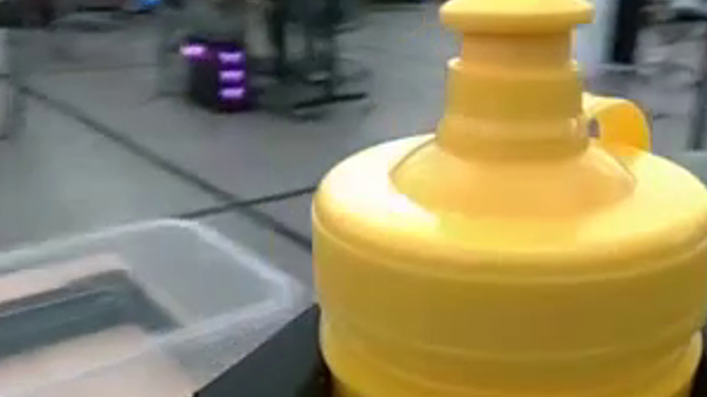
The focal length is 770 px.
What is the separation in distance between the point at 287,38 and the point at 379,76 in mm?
912

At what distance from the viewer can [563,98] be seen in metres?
0.080

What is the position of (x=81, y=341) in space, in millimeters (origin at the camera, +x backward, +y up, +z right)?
(-755, -136, -257)

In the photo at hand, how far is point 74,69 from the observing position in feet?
18.583

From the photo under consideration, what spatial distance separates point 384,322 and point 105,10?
243.10 inches

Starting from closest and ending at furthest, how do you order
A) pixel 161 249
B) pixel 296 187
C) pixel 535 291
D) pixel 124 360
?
pixel 535 291, pixel 124 360, pixel 161 249, pixel 296 187

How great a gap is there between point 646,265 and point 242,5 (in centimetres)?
541.8

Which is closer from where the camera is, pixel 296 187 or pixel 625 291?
pixel 625 291

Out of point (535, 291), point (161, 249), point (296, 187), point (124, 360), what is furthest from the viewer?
point (296, 187)

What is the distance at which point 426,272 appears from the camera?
7.8 centimetres

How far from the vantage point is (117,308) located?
77.1 cm

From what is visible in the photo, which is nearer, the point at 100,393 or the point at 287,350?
the point at 287,350

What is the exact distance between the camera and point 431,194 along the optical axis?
0.083 metres

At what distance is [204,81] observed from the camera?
495.0 centimetres

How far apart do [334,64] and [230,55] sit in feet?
2.398

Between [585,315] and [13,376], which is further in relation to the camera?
[13,376]

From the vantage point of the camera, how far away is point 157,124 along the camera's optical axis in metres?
4.637

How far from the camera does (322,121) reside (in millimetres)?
4839

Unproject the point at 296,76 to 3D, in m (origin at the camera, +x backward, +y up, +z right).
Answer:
(-5.265, 0.824, -0.372)

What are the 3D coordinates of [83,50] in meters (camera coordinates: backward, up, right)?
(-5.920, 1.101, -1.992)

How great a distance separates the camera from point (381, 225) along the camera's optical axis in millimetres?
82

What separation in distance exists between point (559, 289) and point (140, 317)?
740 millimetres

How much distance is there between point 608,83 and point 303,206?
138.96 inches
